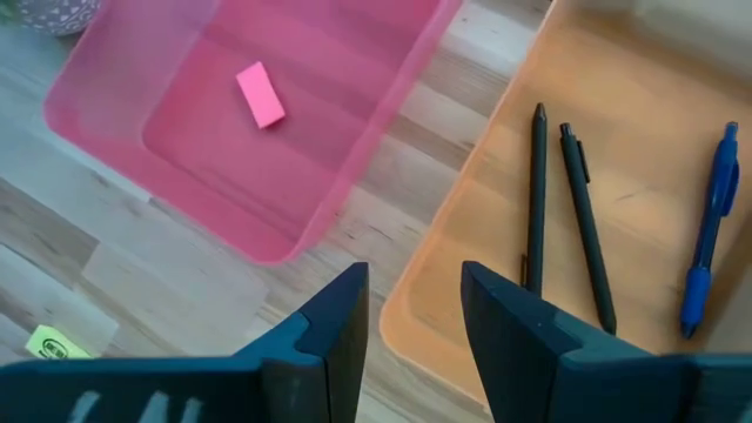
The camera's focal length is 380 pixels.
To swap the places of the pink eraser near [262, 99] and the yellow-green eraser near [48, 344], which way in the image must the yellow-green eraser near [48, 344] move, right or left?
right
If the camera had to dodge the pink eraser near [262, 99], which way should it dodge, left or right?
right
If an object sitting exactly at the photo's centre swapped places with the orange bin near [649, 101], which way would that object move, left or right?
right
